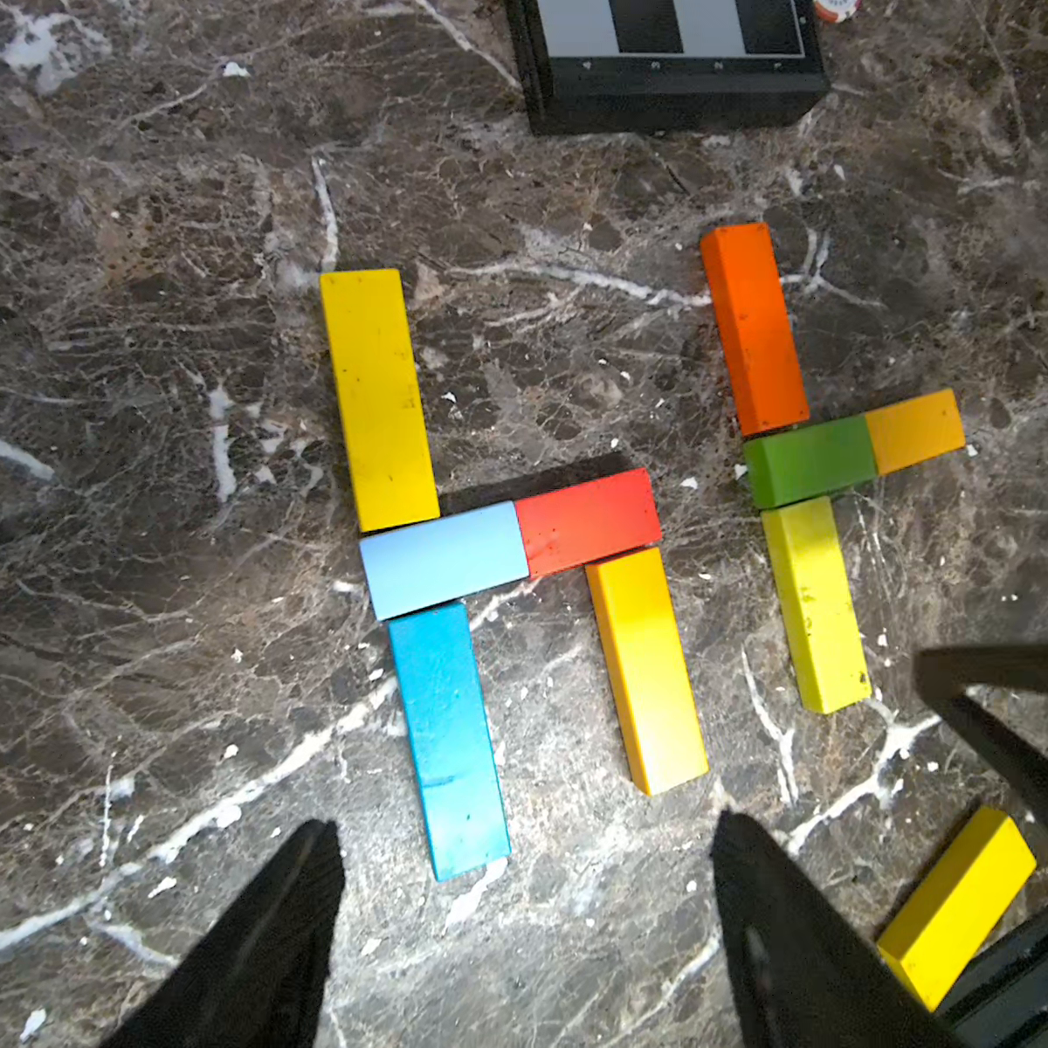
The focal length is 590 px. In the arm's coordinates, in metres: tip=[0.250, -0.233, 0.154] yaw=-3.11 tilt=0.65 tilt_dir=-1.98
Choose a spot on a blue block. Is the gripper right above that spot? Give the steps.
Blue block: at (430, 635)
Spot straight below the gripper: (414, 696)
Error right in the image ≈ 0.006 m
Error up in the image ≈ 0.020 m
Image right, in the arm's axes = (cos(yaw), sin(yaw)) = (cos(-3.11), sin(-3.11)) = (-1.000, -0.032)
Image up, in the arm's axes = (-sin(yaw), cos(yaw)) = (0.032, -1.000)
Move = error right · image right + error up · image up = 0.006 · (-1.000, -0.032) + 0.020 · (0.032, -1.000) = (-0.005, -0.020) m
Goal = tip + move = (0.250, -0.233) + (-0.005, -0.020) = (0.245, -0.253) m
Length of the move = √((-0.005)² + (-0.020)²) = 0.021 m
Lined up (within 0.02 m)? 0.021 ≥ 0.02, so no
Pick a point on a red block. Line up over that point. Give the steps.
Red block: at (588, 521)
Spot straight below the gripper: (414, 696)
Error right in the image ≈ 0.068 m
Error up in the image ≈ 0.060 m
Image right, in the arm's axes = (cos(yaw), sin(yaw)) = (cos(-3.11), sin(-3.11)) = (-1.000, -0.032)
Image up, in the arm's axes = (-sin(yaw), cos(yaw)) = (0.032, -1.000)
Move = error right · image right + error up · image up = 0.068 · (-1.000, -0.032) + 0.060 · (0.032, -1.000) = (-0.066, -0.062) m
Goal = tip + move = (0.250, -0.233) + (-0.066, -0.062) = (0.184, -0.295) m
Length of the move = √((-0.066)² + (-0.062)²) = 0.091 m
Lined up before the move (within 0.02 m)? 0.091 ≥ 0.02, so no
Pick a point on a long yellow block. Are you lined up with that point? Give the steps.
Long yellow block: at (396, 492)
Spot straight below the gripper: (414, 696)
Error right in the image ≈ -0.008 m
Error up in the image ≈ 0.068 m
Image right, in the arm's axes = (cos(yaw), sin(yaw)) = (cos(-3.11), sin(-3.11)) = (-1.000, -0.032)
Image up, in the arm's axes = (-sin(yaw), cos(yaw)) = (0.032, -1.000)
Move = error right · image right + error up · image up = -0.008 · (-1.000, -0.032) + 0.068 · (0.032, -1.000) = (0.010, -0.068) m
Goal = tip + move = (0.250, -0.233) + (0.010, -0.068) = (0.260, -0.301) m
Length of the move = √(0.010² + (-0.068)²) = 0.069 m
Lined up (within 0.02 m)? 0.069 ≥ 0.02, so no
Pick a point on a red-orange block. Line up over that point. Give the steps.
Red-orange block: at (739, 259)
Spot straight below the gripper: (414, 696)
Error right in the image ≈ 0.145 m
Error up in the image ≈ 0.174 m
Image right, in the arm's axes = (cos(yaw), sin(yaw)) = (cos(-3.11), sin(-3.11)) = (-1.000, -0.032)
Image up, in the arm's axes = (-sin(yaw), cos(yaw)) = (0.032, -1.000)
Move = error right · image right + error up · image up = 0.145 · (-1.000, -0.032) + 0.174 · (0.032, -1.000) = (-0.139, -0.179) m
Goal = tip + move = (0.250, -0.233) + (-0.139, -0.179) = (0.111, -0.412) m
Length of the move = √((-0.139)² + (-0.179)²) = 0.227 m
Lined up before the move (within 0.02 m)? 0.227 ≥ 0.02, so no
